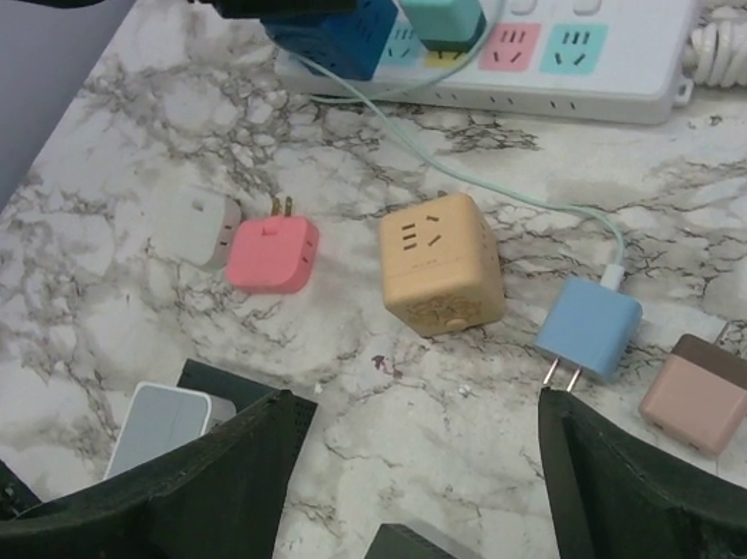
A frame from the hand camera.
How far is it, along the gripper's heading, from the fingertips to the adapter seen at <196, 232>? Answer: 24.9 centimeters
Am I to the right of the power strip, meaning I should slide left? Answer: Nope
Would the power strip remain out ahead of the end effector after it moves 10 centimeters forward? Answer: Yep
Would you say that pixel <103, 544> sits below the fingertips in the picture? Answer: Yep
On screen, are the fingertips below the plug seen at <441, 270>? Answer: Yep
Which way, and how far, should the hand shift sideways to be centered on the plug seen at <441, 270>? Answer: 0.7 centimeters to the right
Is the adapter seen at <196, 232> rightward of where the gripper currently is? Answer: Nope
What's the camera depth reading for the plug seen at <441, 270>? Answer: 28.5 centimeters
